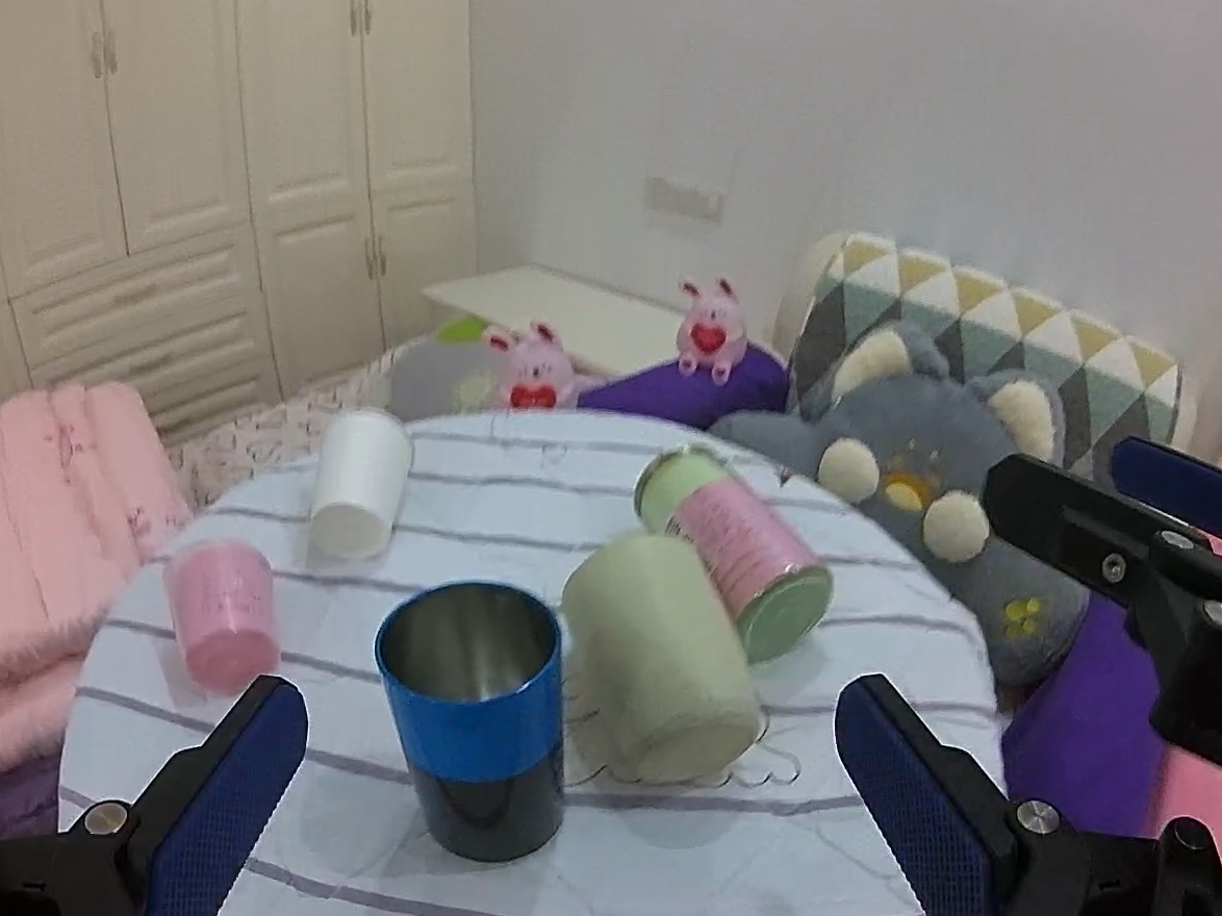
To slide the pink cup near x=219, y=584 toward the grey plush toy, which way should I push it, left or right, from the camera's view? right
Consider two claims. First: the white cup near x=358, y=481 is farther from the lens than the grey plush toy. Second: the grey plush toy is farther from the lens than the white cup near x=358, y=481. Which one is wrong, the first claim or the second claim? the first claim
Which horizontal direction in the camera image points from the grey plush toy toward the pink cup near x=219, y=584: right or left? left
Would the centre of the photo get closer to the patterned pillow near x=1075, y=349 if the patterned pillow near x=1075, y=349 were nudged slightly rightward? no
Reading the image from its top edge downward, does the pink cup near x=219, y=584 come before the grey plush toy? no
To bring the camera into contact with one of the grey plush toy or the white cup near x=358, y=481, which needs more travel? the grey plush toy
